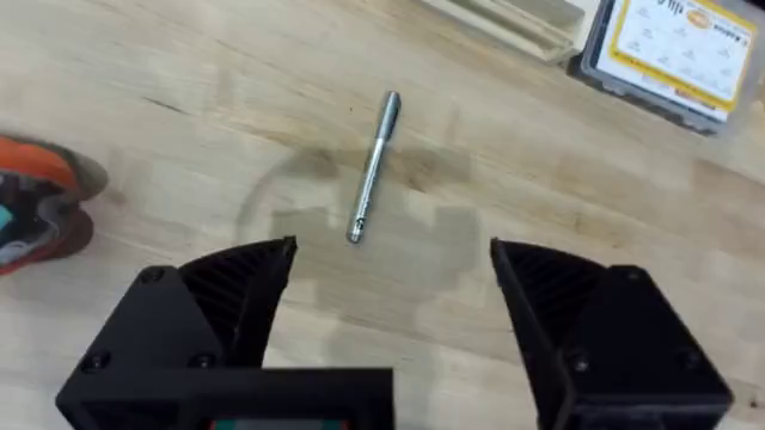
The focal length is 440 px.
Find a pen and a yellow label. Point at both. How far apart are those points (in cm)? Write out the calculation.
Pen: at (373, 166), depth ≈ 39.5 cm
Yellow label: at (681, 48), depth ≈ 42.8 cm
Offset in the image plane ≈ 32.4 cm
Depth offset = 42.8 - 39.5 = 3.3 cm
Distance = √(offset in the image plane² + depth offset²) = √(32.4² + 3.3²) = 32.6 cm
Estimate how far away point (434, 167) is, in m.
0.417
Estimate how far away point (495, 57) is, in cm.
42.5
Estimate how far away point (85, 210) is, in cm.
35.3
